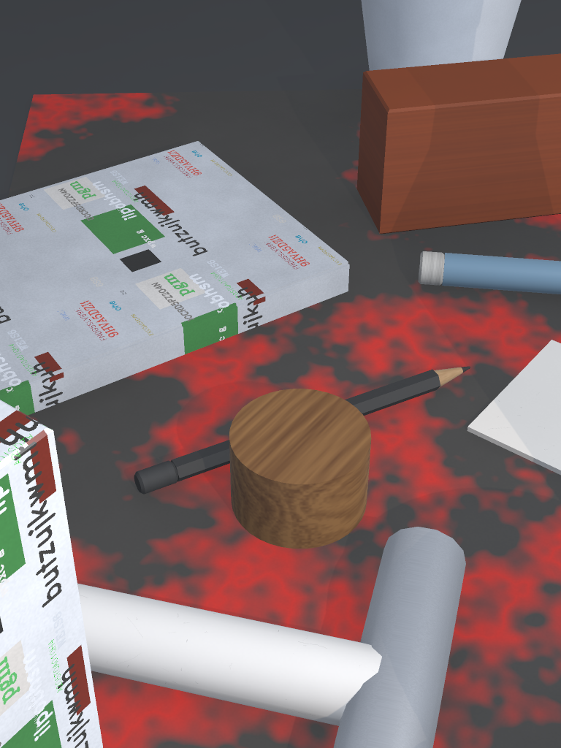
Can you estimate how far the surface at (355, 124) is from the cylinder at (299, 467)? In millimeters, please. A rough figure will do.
~306 mm

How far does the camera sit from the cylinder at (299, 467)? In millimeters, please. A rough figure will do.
Around 393 mm.

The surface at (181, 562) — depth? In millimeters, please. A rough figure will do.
Somewhere near 402 mm.

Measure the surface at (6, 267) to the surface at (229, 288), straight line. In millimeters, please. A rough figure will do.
About 98 mm apart.

